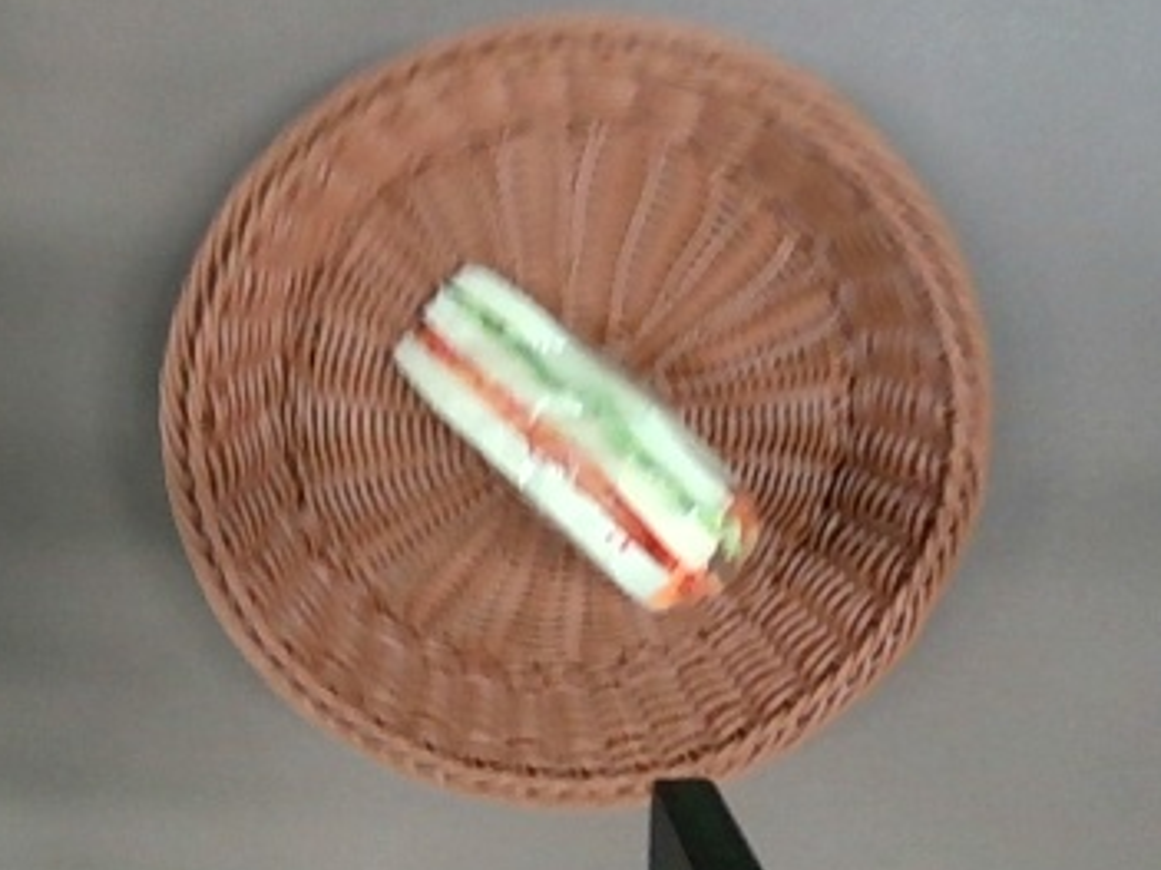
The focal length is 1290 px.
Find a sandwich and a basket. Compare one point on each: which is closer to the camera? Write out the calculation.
Sandwich: pixel (570, 431), depth ~ 41.9 cm
Basket: pixel (368, 560), depth ~ 51.5 cm
Compare the depths: 41.9 < 51.5
Closer: sandwich
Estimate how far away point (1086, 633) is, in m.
0.530
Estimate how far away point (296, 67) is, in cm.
47.8
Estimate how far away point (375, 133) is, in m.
0.444
